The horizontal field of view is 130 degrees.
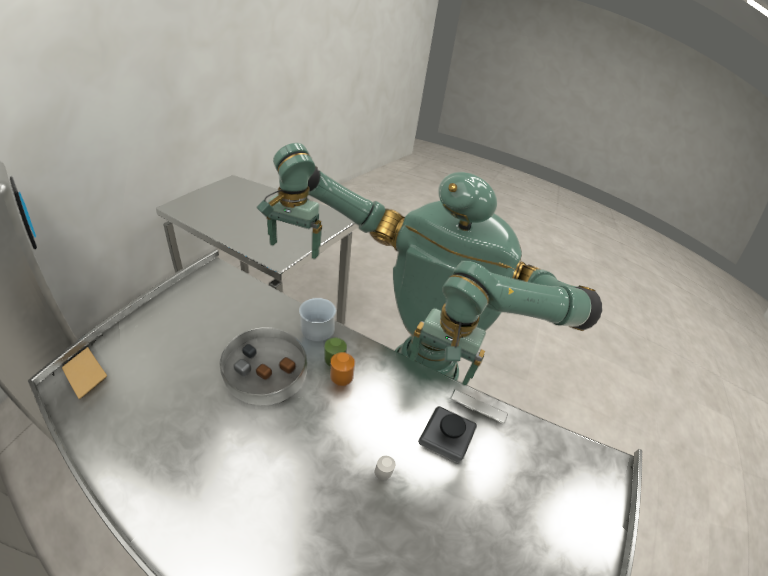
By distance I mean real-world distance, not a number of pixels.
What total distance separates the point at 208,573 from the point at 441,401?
0.773m

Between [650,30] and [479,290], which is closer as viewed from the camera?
[479,290]

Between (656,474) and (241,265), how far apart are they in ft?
11.366

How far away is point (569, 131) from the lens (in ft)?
21.399

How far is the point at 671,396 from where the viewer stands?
2.048 metres

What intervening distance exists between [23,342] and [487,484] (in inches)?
66.11

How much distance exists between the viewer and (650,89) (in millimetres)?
4951

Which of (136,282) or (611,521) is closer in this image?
(611,521)

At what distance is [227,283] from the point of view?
1.220 m

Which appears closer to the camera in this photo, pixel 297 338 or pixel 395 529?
pixel 395 529

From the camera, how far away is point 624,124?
5725 millimetres

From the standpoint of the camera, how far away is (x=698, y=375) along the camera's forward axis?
2258 mm

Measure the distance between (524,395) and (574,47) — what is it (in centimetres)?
774.1

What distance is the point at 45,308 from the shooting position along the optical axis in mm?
832

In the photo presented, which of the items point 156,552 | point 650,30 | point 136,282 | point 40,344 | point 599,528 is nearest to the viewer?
point 156,552

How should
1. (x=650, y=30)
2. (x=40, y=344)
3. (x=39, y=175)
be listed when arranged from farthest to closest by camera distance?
(x=650, y=30) → (x=39, y=175) → (x=40, y=344)

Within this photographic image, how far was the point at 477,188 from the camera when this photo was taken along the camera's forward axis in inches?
31.26

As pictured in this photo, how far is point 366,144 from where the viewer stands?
175.38 inches

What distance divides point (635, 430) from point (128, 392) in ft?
9.326

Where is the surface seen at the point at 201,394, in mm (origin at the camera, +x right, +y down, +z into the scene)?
(-520, 303, 834)

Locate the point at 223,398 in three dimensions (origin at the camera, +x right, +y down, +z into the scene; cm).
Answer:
(-45.0, 31.0, 84.1)

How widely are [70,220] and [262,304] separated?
5.471ft

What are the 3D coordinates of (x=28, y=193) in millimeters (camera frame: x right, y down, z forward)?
(-2068, -550, 1123)
